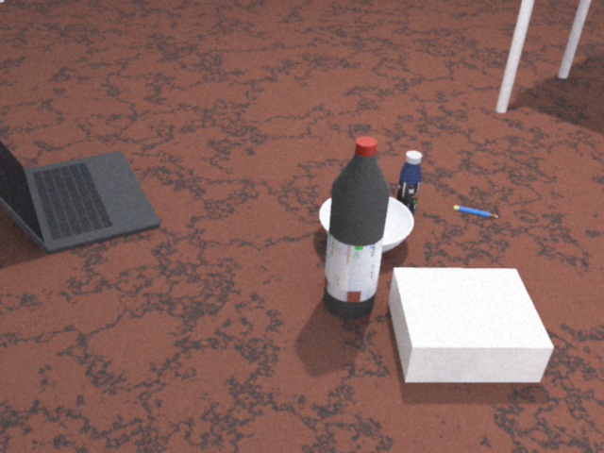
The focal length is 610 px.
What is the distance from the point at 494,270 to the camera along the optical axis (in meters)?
1.021

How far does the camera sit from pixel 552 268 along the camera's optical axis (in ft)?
3.787

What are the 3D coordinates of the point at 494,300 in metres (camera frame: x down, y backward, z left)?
(0.116, -0.960, -0.302)

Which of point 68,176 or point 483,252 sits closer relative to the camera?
point 483,252

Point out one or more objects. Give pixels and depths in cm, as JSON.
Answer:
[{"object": "laptop", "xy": [75, 200], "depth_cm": 125.3}, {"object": "box", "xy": [466, 327], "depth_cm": 91.1}, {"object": "bottle", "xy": [410, 181], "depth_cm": 122.4}]

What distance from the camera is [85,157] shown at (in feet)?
4.660

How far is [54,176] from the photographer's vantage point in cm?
132.5

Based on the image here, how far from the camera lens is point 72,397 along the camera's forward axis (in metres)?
0.874

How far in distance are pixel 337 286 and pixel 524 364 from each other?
304 mm

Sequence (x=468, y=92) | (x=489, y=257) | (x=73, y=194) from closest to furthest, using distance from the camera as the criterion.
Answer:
(x=489, y=257)
(x=73, y=194)
(x=468, y=92)

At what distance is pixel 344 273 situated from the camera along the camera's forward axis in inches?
38.08

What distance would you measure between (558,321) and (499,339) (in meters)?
0.207

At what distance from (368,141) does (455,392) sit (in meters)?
0.392

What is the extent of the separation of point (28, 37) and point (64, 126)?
0.703m

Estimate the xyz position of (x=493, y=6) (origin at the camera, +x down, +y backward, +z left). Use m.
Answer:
(-0.913, -2.541, -0.792)

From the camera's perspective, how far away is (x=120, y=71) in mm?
1837

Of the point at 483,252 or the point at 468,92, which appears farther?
the point at 468,92

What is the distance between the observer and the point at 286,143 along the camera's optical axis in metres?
1.510
